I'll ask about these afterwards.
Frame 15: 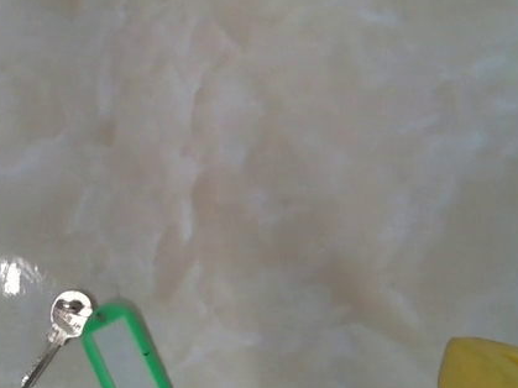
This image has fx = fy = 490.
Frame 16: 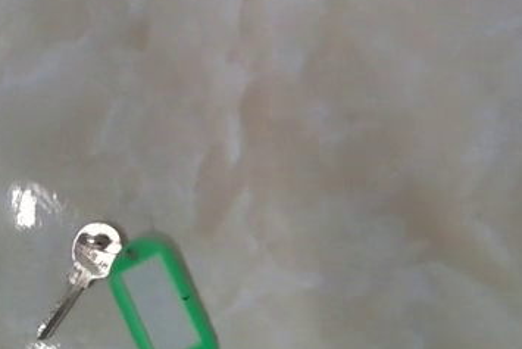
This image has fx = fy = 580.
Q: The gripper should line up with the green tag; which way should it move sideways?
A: left
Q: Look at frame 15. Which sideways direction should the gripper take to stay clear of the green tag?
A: right
